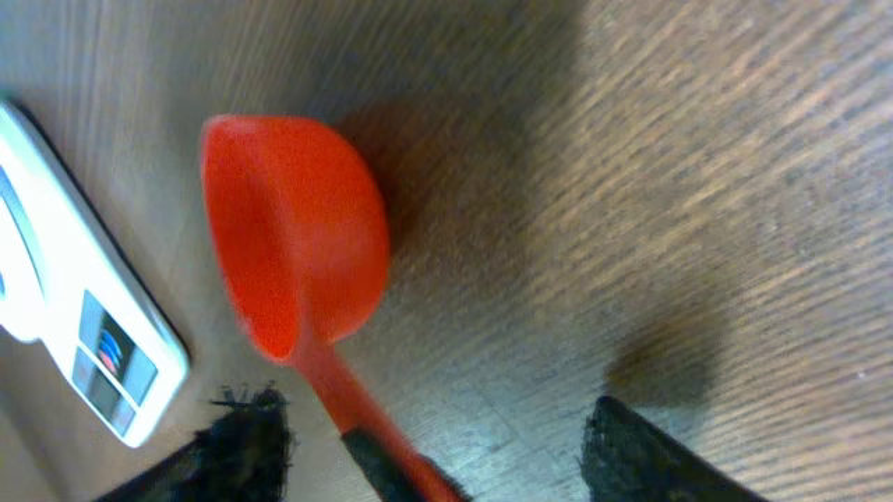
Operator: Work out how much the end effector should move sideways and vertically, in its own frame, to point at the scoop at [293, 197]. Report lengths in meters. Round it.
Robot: 0.03 m to the left, 0.04 m up.
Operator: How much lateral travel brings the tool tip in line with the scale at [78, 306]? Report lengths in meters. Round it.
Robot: 0.19 m to the left.
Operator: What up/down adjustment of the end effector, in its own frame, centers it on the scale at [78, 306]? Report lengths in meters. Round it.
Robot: 0.05 m down.
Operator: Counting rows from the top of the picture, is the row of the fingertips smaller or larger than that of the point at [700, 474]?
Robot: Smaller.
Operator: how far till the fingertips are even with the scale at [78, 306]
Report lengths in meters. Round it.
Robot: Roughly 0.13 m.
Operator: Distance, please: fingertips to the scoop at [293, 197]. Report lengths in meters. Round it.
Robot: Roughly 0.05 m.
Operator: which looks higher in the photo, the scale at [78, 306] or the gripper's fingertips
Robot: The scale at [78, 306].
